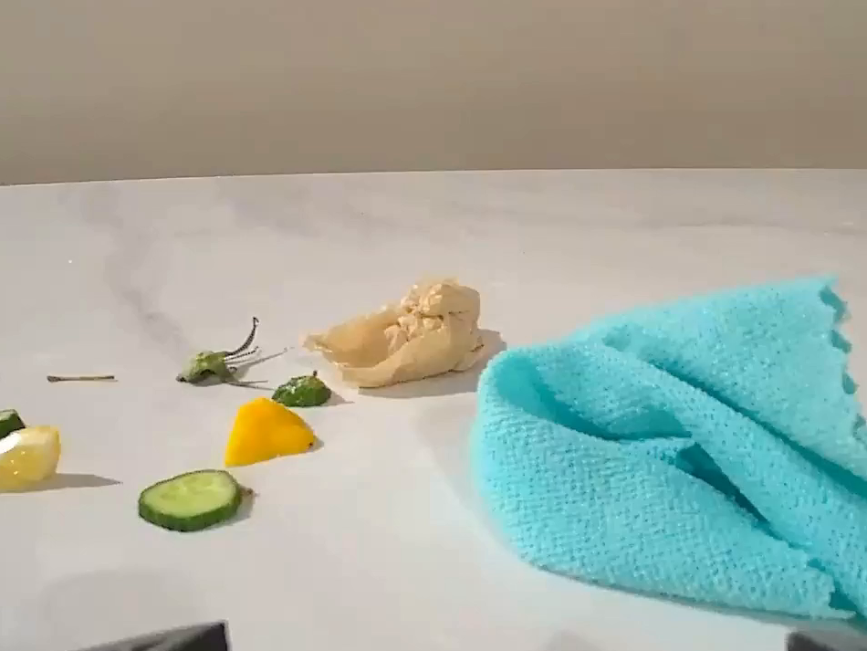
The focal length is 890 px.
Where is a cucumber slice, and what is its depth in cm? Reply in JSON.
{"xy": [195, 498], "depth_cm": 24.8}
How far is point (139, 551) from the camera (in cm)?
22.7
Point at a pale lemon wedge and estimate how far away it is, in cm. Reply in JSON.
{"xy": [25, 455], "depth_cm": 26.0}
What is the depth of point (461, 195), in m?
0.79
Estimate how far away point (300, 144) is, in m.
1.10
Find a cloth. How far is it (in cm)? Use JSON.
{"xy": [682, 448], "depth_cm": 21.5}
